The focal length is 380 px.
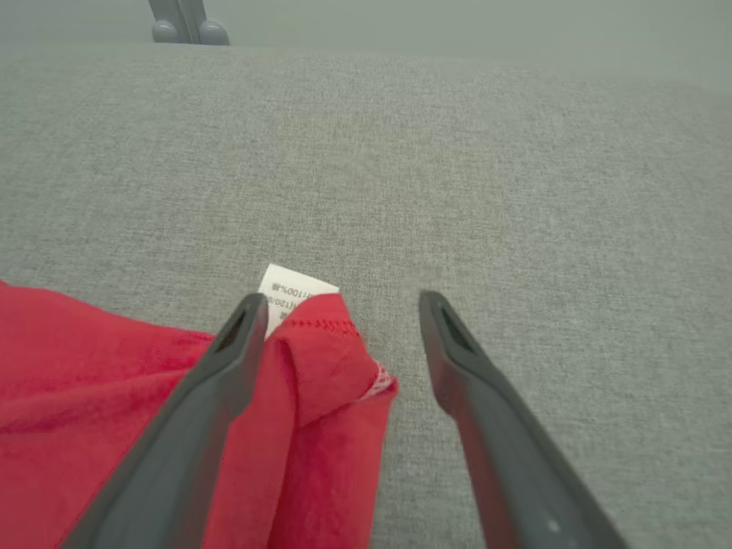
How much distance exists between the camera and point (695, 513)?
12.7cm

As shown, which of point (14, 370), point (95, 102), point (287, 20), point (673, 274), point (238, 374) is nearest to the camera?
point (238, 374)

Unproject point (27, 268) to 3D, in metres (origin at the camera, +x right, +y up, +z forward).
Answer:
(-0.140, 0.003, 0.140)

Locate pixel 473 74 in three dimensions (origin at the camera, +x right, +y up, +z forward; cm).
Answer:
(7.0, 13.2, 25.3)

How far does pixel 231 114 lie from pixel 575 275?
0.191 m

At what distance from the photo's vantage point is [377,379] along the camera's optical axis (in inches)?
4.76

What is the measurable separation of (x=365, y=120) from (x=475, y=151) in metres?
0.062

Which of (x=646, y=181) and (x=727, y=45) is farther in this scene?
(x=727, y=45)

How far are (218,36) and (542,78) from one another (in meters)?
0.471

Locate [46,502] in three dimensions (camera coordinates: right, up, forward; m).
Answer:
(-0.093, -0.067, 0.099)

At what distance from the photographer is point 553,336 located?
0.153 m

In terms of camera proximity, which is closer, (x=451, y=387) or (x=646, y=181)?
(x=451, y=387)

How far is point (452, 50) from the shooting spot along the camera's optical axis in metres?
0.548

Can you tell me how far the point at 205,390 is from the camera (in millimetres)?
72

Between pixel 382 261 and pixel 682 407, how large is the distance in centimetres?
12.2

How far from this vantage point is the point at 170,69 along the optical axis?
22.7 cm

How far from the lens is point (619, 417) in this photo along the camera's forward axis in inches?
5.51

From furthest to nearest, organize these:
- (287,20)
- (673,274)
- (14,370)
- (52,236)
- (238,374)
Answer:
1. (287,20)
2. (673,274)
3. (52,236)
4. (14,370)
5. (238,374)

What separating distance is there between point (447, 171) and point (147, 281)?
0.490 feet

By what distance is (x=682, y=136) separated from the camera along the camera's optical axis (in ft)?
0.781

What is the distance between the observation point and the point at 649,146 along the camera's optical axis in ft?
0.742

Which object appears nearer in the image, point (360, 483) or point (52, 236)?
point (360, 483)

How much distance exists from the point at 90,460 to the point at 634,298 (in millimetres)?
211
